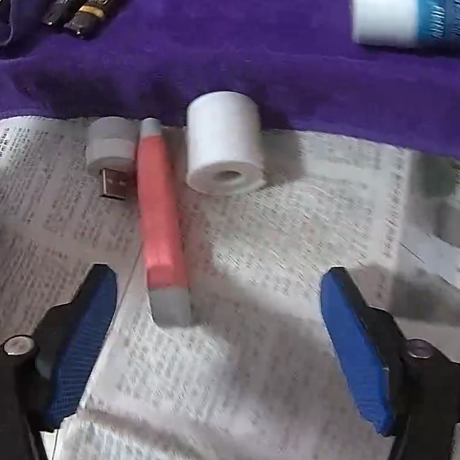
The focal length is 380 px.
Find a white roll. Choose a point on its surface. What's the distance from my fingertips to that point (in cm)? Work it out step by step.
Where the fingertips would meet: at (221, 279), depth ≈ 12.9 cm
White roll: at (226, 160), depth ≈ 12.9 cm
Ahead = object depth − fingertip depth = 12.9 − 12.9 = 0.0 cm
Right of the fingertips ≈ 0.1 cm
Down from the fingertips ≈ -4.2 cm
Total distance = √(ahead² + right² + down²) = √(0.0² + 0.1² + (-4.2)²) = 4.2 cm
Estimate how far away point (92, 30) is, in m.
0.21
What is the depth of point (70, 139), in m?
0.19
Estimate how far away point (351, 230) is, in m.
0.13
